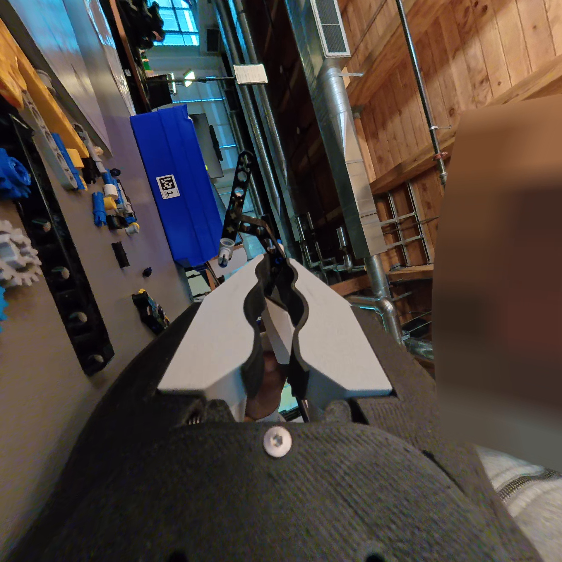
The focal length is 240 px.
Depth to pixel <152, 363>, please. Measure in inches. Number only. 2.8
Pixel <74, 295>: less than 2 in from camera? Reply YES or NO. NO
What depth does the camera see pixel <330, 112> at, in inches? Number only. 108.8
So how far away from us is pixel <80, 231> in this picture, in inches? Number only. 4.3
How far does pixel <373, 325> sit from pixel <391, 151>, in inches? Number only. 150.5
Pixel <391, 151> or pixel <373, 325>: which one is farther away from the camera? pixel <391, 151>
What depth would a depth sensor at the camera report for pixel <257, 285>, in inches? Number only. 4.1
